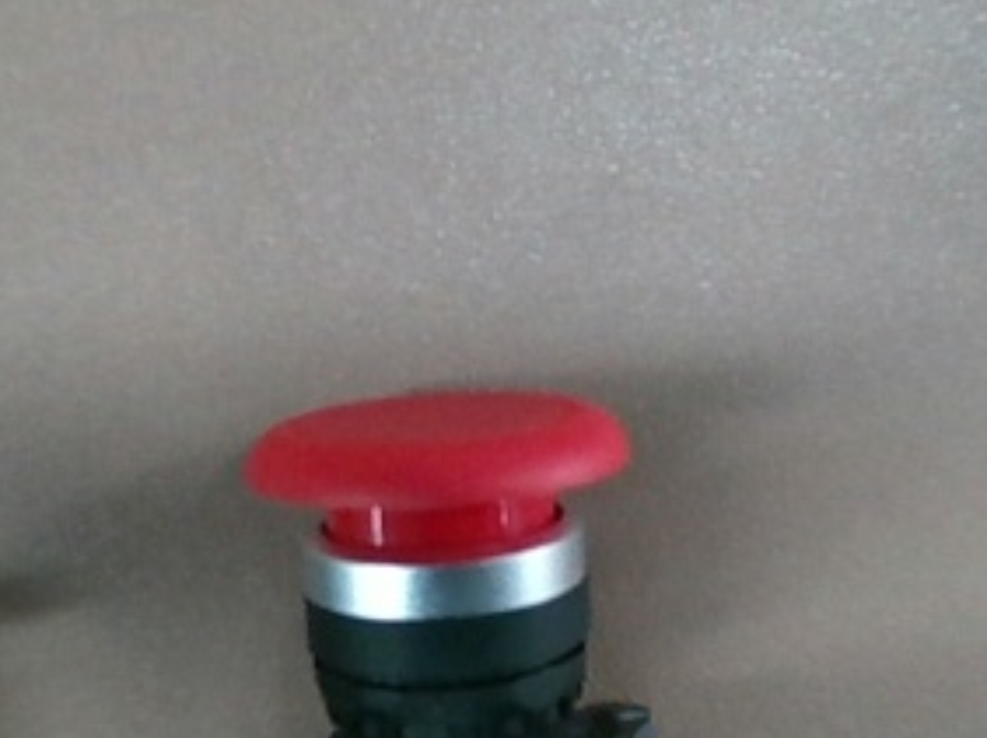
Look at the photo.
Query: In the real world, how long is the red cap?
Result: Roughly 3.6 cm.
Query: Give me the depth of the red cap.
Result: 13.0 cm from the camera.
